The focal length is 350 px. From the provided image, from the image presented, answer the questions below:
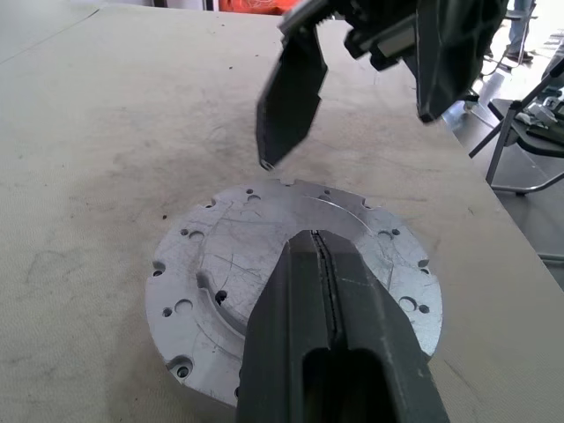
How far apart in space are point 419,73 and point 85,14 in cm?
49.2

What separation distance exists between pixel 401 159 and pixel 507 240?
0.268ft

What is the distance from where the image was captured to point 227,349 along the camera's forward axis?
90mm

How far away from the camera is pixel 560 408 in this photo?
11.6 centimetres

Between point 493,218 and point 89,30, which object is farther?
point 89,30

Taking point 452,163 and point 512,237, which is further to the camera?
point 452,163

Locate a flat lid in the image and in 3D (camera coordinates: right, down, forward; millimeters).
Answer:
(221, 256), at (-19, 13, 111)

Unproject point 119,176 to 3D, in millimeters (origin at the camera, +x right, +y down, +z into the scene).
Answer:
(-91, -21, 195)

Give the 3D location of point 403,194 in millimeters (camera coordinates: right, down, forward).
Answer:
(71, -12, 201)

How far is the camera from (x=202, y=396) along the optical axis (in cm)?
10.8

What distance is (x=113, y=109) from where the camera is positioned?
253mm

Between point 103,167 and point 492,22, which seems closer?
point 492,22

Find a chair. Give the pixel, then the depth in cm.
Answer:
[529,132], 87.9 cm

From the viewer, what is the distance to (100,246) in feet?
0.509

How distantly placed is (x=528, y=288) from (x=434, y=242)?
44 millimetres

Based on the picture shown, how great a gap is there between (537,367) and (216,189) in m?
0.163

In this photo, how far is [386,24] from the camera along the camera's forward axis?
14.6 cm

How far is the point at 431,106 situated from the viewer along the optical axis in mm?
96

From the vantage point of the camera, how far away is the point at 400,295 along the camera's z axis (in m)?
0.105
